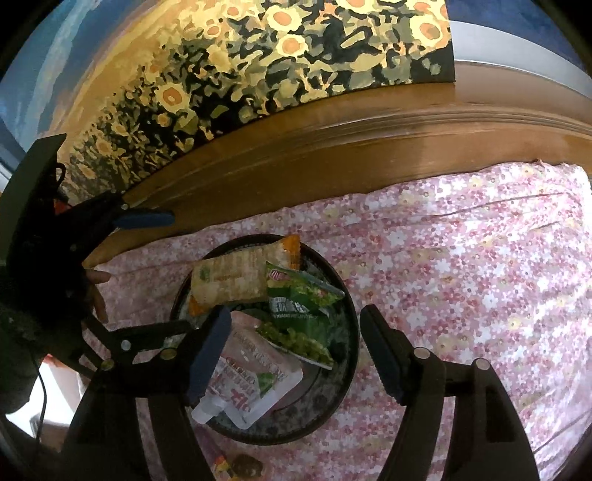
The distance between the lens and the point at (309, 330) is 13.4 centimetres.
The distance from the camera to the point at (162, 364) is 6.6 centimetres.
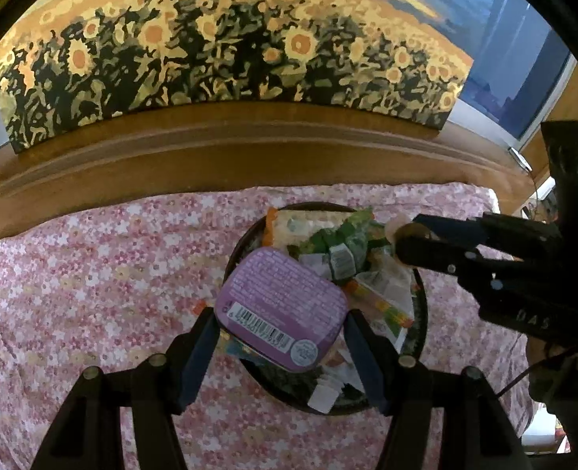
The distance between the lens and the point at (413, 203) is 25.5 centimetres.
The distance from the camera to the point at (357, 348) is 9.3 centimetres.
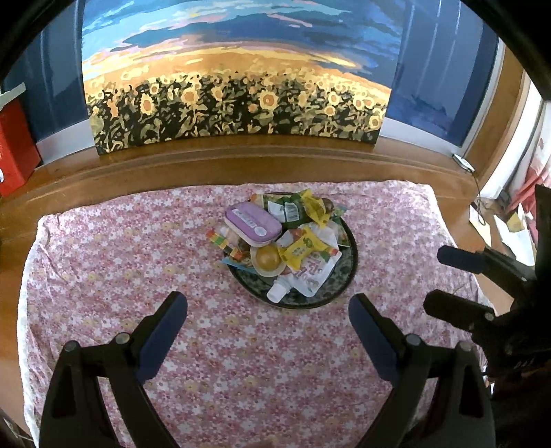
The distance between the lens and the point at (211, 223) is 28.0 centimetres.
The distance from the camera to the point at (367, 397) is 15.7 centimetres.
